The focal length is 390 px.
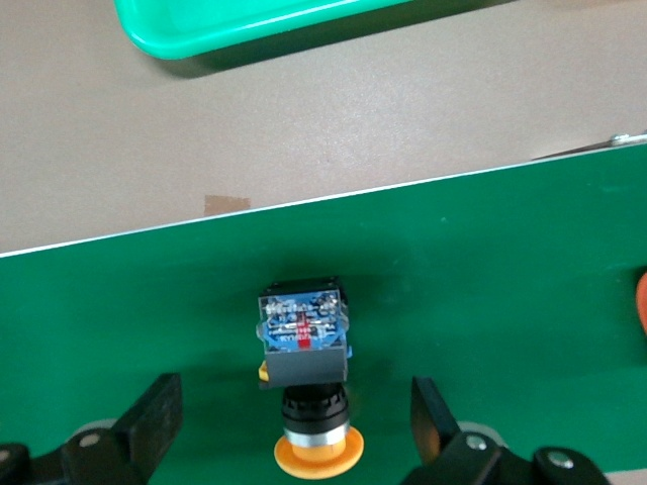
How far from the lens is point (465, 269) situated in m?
0.176

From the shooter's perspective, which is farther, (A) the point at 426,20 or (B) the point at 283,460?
(A) the point at 426,20

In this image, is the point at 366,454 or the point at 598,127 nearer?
the point at 366,454

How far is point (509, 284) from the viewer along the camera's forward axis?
17.5 centimetres

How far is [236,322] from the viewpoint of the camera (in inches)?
7.20

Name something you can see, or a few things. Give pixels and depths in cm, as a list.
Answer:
- yellow button (305, 354): 14.9 cm

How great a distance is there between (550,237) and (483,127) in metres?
0.091

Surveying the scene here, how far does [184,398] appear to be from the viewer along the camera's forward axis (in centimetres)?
18.7

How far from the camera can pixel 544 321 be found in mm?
176

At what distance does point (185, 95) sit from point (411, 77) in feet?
0.456

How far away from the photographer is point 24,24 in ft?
0.793

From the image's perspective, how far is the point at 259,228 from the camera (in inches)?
7.01

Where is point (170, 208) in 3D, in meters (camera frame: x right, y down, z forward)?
(-0.100, -0.023, 0.250)

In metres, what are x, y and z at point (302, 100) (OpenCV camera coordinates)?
(-0.014, -0.088, 0.238)

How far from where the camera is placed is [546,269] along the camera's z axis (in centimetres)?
17.4

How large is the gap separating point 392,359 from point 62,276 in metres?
0.162

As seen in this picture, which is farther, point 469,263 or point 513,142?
point 513,142

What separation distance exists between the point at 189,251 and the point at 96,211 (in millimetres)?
115
